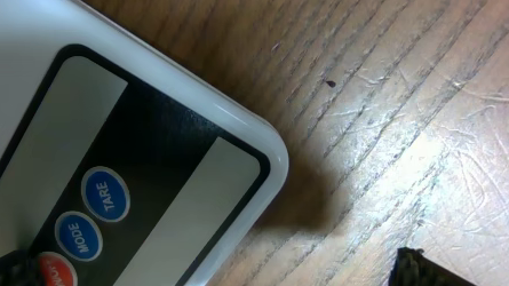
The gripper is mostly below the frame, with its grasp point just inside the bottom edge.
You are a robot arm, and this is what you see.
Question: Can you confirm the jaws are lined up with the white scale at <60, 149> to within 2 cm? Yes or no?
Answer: no

